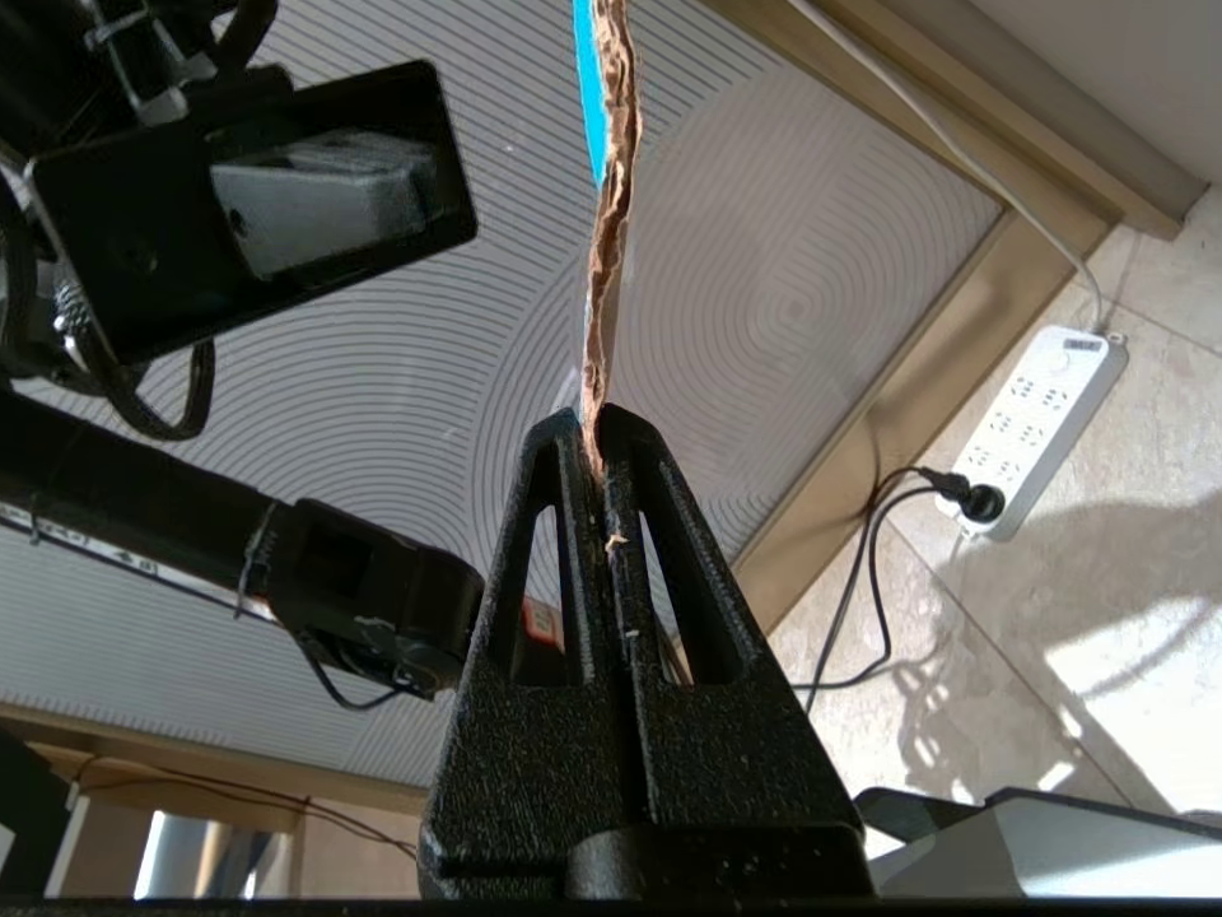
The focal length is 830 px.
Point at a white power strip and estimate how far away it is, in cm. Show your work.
Location: (1069, 367)
Edges: (992, 404), (1066, 452)
Size in pixels = √((1066 − 992)² + (452 − 404)²) = 88 px
Real size ≈ 9.4 cm
Distance from the camera = focal length × real size / size in pixels = 830 × 9.4 / 88 = 88.7 cm
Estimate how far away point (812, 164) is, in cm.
83.6
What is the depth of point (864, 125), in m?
0.818
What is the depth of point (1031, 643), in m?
0.822
